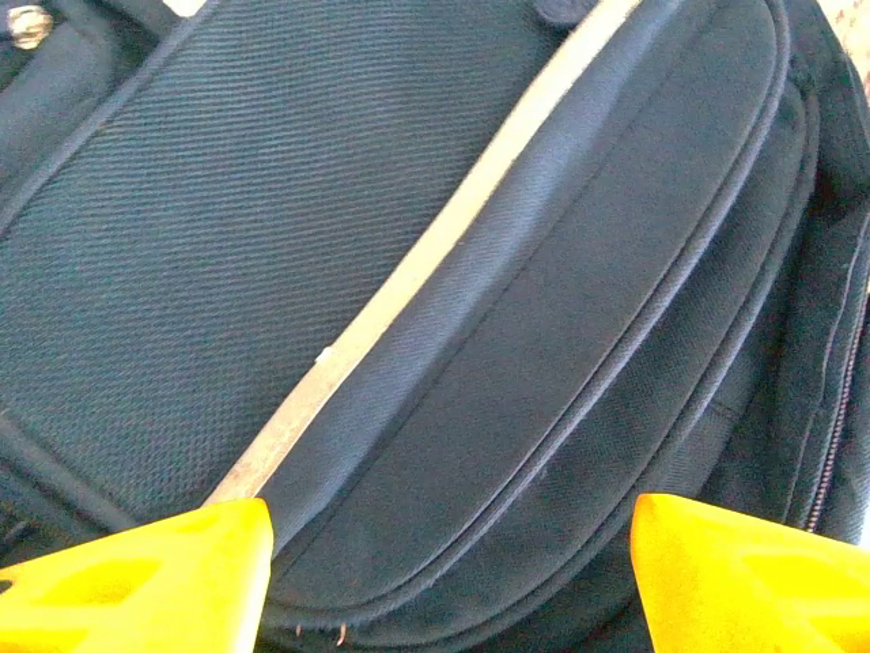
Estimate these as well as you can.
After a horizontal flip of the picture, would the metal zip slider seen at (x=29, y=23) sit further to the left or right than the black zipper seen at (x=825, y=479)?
Right.
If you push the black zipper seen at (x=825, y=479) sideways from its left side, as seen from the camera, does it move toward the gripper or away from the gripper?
Away from the gripper.
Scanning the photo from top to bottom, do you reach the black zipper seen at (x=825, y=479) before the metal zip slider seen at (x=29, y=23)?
No.
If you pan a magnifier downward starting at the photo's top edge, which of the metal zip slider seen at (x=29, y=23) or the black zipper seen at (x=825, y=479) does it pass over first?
The metal zip slider.
